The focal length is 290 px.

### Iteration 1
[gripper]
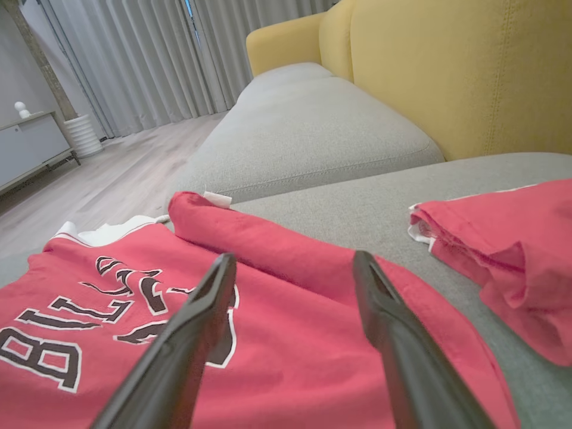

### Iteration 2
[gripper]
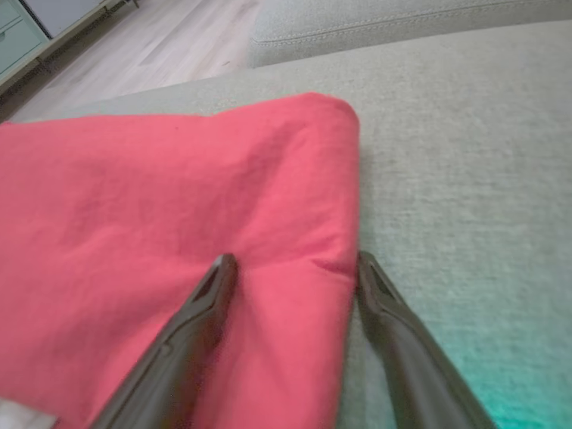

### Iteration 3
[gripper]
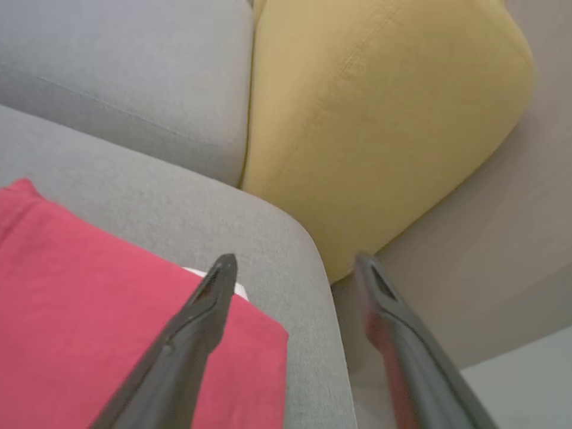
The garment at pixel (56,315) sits 130 millimeters from the camera.
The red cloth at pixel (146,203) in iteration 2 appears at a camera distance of 110 millimeters.
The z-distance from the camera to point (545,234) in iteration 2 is 89 millimeters.
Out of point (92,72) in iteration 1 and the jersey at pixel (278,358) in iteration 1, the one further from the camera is point (92,72) in iteration 1.
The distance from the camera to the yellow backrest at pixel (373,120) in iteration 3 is 382 millimeters.
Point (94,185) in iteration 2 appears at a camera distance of 116 millimeters.
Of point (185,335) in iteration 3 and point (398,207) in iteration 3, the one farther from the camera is point (398,207) in iteration 3.
